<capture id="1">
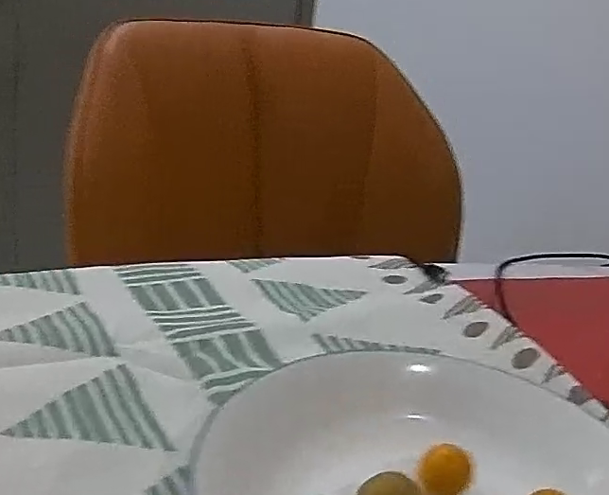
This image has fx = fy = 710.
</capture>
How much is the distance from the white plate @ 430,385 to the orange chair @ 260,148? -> approx 50.2 cm
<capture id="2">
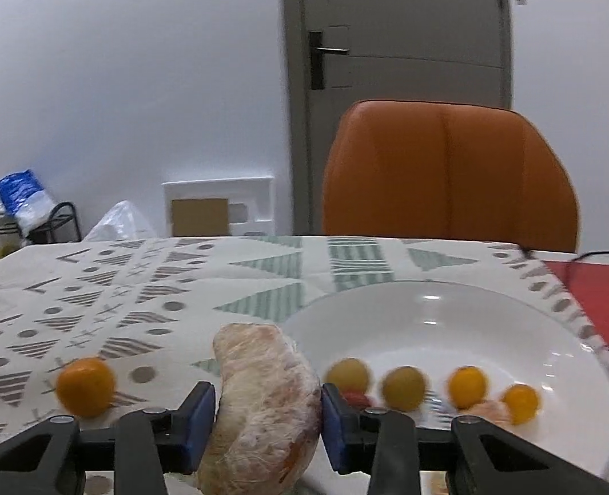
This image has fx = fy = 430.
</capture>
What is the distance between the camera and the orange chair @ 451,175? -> Maybe 73.4 cm.
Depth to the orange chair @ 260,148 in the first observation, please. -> I'd say 78.9 cm.
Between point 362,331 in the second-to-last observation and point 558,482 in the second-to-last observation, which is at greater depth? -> Point 362,331 in the second-to-last observation sits farther back.
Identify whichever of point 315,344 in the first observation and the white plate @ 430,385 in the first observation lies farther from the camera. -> Point 315,344 in the first observation is more distant.
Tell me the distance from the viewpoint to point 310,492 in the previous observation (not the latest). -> Somewhere near 28.1 cm.
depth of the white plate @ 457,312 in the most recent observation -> It's about 28.5 cm away.
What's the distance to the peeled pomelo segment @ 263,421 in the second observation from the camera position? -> Approximately 11.7 cm.
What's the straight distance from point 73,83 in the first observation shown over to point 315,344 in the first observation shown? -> I'd say 132.5 cm.
